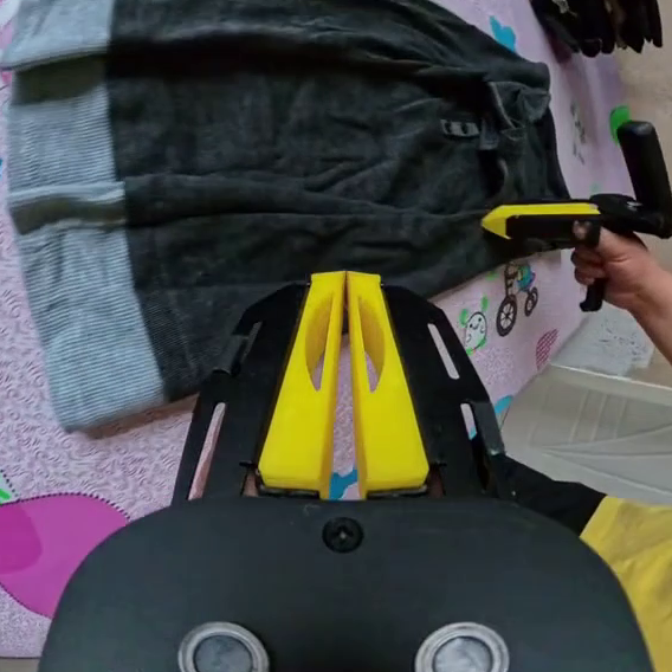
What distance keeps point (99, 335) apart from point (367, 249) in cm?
17.3

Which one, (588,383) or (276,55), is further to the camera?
(588,383)

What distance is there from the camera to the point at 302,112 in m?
0.187

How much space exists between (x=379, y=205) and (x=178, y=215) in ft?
0.457

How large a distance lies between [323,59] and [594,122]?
0.874 m

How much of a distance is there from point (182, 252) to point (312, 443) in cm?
13.2

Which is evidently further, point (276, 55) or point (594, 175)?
point (594, 175)

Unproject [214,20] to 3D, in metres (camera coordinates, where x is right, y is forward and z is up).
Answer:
(-0.075, 0.130, 0.177)

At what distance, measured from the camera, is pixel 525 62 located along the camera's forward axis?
333 millimetres

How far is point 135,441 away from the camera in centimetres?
17.3

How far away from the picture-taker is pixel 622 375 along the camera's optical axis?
0.903m

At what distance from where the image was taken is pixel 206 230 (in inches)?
6.39

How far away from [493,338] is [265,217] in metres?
0.316

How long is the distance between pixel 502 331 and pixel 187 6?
44.3 centimetres

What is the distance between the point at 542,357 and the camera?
50.2cm

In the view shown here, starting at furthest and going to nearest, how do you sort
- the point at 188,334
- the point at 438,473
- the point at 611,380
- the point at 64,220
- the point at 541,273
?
the point at 611,380
the point at 541,273
the point at 188,334
the point at 64,220
the point at 438,473

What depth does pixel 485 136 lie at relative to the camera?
0.950 ft

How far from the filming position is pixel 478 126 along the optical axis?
0.285 meters

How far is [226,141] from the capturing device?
0.167 metres

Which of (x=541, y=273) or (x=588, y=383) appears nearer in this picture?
(x=541, y=273)

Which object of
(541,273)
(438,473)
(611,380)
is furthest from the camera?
(611,380)

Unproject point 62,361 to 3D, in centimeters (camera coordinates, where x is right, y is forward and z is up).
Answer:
(-13.6, 13.6, -1.8)

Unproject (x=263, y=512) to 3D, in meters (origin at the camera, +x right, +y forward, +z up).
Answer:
(-0.013, 0.055, -0.032)
